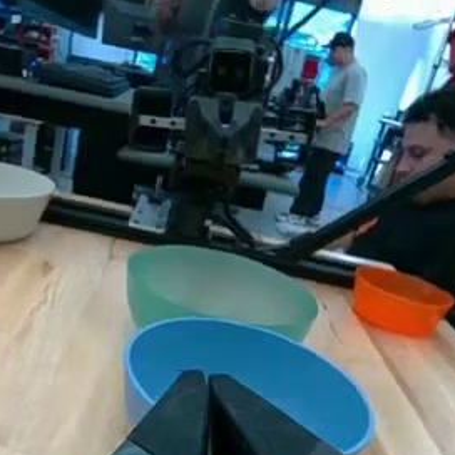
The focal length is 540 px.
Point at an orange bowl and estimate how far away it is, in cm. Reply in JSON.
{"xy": [398, 303], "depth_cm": 62.8}
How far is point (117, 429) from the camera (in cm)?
36.9
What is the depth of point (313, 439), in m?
0.076
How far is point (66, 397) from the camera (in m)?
0.389
